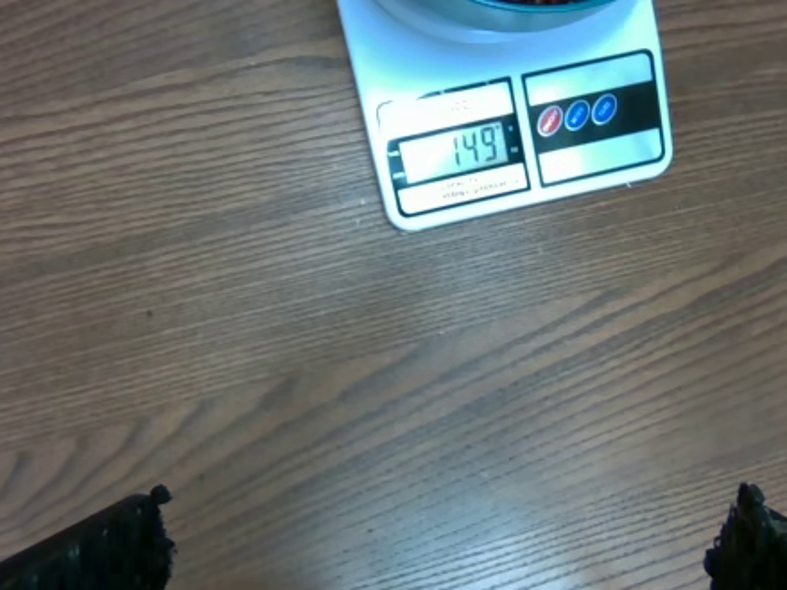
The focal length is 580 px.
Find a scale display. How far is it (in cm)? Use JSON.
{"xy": [470, 149], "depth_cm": 29.3}
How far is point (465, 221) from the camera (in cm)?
31.1
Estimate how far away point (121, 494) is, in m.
0.307
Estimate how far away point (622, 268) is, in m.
0.322
